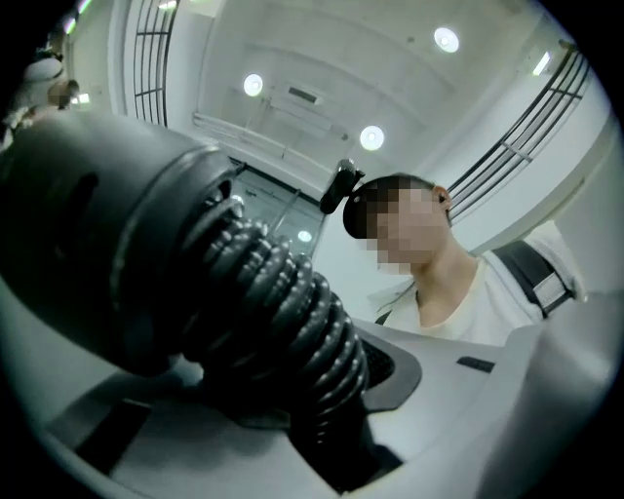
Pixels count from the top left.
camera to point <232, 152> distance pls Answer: 11.5 ft
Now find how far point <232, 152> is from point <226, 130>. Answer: 2.3 ft
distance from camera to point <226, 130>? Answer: 10.4 ft
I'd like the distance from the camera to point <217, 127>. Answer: 10.2 ft
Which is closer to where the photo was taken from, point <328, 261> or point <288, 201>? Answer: Point <328, 261>
